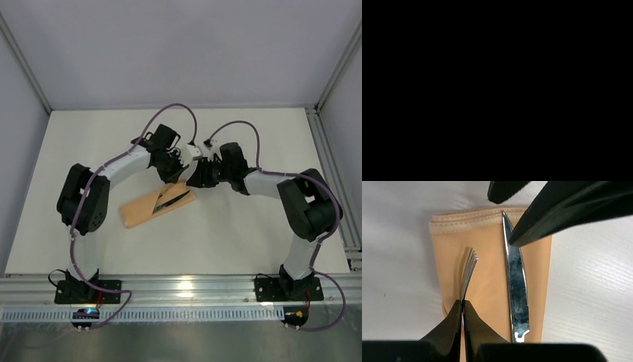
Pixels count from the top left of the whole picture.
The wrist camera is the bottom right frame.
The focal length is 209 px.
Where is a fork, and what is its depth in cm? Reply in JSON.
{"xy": [469, 265], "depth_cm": 16.1}
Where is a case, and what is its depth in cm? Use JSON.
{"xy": [487, 258], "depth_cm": 16.2}
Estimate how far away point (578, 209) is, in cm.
8.2
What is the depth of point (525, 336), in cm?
19.3
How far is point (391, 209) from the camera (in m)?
0.15
